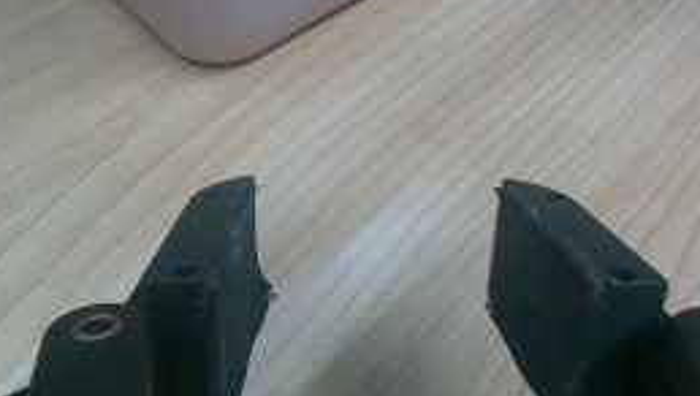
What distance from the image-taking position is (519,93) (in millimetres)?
177

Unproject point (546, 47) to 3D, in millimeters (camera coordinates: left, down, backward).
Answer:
(-61, -47, -188)

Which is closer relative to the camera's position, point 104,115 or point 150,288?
point 150,288

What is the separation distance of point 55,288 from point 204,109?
0.07 meters

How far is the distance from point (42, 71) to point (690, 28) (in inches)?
8.16

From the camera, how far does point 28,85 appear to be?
0.18 m

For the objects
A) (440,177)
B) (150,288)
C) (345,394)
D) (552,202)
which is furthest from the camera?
(440,177)

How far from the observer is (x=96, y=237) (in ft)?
0.48

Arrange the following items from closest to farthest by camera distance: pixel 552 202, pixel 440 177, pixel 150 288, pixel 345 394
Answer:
pixel 150 288, pixel 552 202, pixel 345 394, pixel 440 177

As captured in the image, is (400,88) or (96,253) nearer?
(96,253)

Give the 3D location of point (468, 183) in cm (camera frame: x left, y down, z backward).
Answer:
(-3.1, -0.4, -15.8)

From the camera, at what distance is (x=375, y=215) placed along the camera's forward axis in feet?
0.50

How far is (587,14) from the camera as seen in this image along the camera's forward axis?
0.648 ft

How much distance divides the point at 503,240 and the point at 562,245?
18 millimetres

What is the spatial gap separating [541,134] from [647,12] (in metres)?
0.07

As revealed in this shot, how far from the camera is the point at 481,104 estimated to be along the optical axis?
17.4cm

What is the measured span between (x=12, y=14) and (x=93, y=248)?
0.347 feet

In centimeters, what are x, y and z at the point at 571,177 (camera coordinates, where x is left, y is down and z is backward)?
(-5.8, -0.5, -15.9)

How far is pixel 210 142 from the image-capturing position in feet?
0.54

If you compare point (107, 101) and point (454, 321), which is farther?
point (107, 101)

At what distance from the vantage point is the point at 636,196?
6.13 inches

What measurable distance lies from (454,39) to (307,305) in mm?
102

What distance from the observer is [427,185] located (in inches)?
6.20
